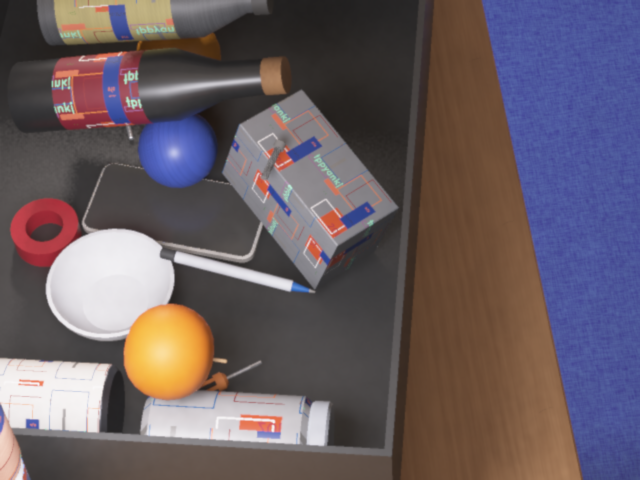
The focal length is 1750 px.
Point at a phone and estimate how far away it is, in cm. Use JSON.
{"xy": [175, 213], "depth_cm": 147.7}
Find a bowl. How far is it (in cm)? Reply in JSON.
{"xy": [108, 283], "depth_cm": 144.6}
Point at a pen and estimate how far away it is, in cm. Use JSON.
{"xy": [232, 270], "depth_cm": 140.8}
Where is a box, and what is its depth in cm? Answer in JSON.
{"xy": [309, 189], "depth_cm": 137.5}
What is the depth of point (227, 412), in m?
1.294
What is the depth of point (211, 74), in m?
1.407
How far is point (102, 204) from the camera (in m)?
1.486
